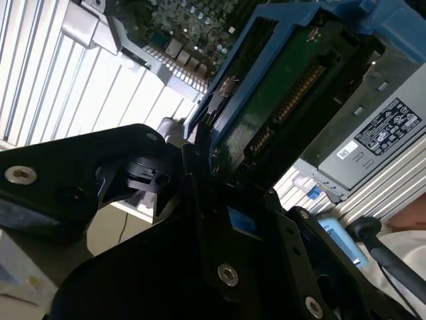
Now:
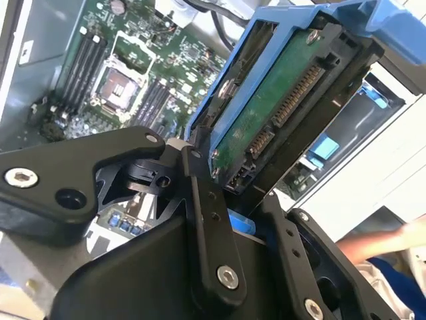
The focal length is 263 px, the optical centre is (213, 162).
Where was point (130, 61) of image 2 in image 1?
out of view
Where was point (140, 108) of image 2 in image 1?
out of view
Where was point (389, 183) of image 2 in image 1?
out of view
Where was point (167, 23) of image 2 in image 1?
out of view
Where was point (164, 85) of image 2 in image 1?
out of view
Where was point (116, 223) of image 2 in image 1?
hidden
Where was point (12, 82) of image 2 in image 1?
out of view
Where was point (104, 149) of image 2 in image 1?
on the gripper
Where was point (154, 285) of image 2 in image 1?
on the gripper
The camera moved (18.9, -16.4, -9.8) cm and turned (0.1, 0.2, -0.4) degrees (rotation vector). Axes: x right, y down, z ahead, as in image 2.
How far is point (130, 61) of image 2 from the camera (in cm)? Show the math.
In image 1: out of view, so can't triangulate
Depth by eye ≈ 42.4 cm
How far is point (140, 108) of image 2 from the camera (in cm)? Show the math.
In image 1: out of view, so can't triangulate
Depth by eye ≈ 46.2 cm
